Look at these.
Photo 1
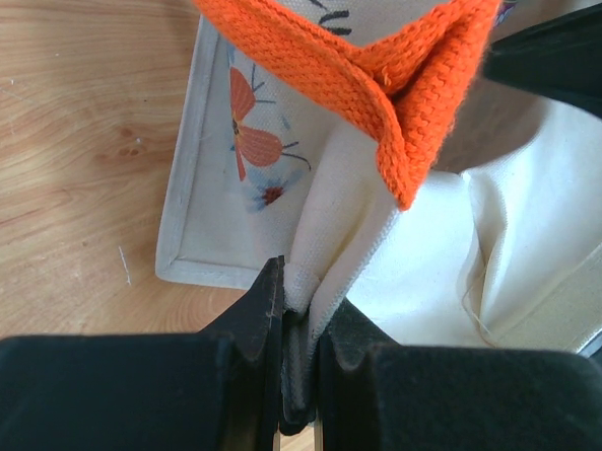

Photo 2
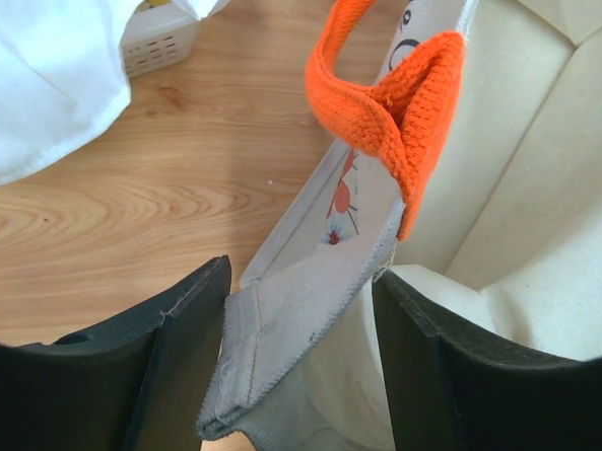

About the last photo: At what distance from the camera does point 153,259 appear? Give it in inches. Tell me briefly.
The depth of point 153,259 is 11.1 inches.
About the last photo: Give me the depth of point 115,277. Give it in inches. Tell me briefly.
Looking through the camera, point 115,277 is about 11.0 inches away.
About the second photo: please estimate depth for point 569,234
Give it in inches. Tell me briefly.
Judging by eye, point 569,234 is 7.0 inches from the camera.
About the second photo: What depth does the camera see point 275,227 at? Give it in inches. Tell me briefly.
Looking through the camera, point 275,227 is about 11.5 inches away.
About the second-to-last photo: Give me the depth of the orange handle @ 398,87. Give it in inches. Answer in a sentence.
The orange handle @ 398,87 appears at a camera distance of 2.7 inches.
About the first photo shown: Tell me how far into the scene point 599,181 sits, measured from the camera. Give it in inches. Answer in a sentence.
Seen from the camera, point 599,181 lies at a depth of 6.3 inches.
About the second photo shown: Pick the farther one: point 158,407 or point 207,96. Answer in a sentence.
Between point 158,407 and point 207,96, the one lying at greater depth is point 207,96.
